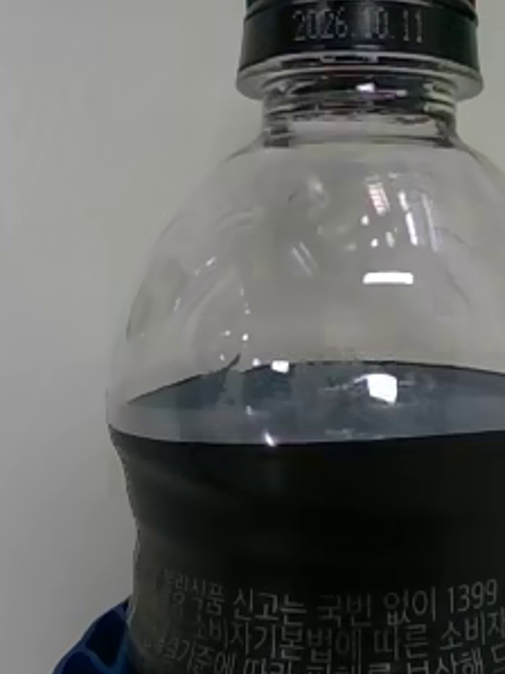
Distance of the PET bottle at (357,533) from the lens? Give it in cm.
9.7
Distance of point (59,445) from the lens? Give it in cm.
16.6
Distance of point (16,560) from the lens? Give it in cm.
16.3
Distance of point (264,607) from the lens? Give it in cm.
10.1
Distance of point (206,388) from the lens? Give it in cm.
10.4
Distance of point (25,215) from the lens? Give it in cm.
16.4
